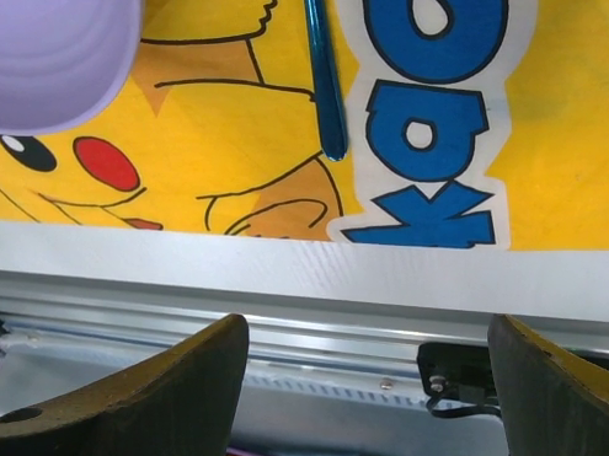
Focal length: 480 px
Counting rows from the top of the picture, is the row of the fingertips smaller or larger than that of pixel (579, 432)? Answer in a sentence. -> The row number is smaller for the fingertips.
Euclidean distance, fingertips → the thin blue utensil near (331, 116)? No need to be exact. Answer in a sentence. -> Measured at the fingertips, my distance to the thin blue utensil near (331, 116) is 8 cm.
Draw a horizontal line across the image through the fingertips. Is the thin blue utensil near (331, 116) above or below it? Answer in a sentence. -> The thin blue utensil near (331, 116) appears above the fingertips in the image.
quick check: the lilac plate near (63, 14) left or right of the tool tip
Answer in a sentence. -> In the photo, the lilac plate near (63, 14) is found to the left of the gripper.
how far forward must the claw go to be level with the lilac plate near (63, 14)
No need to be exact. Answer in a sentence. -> In the gripper's forward direction, the gap from the tips to the lilac plate near (63, 14) measures 9 cm.
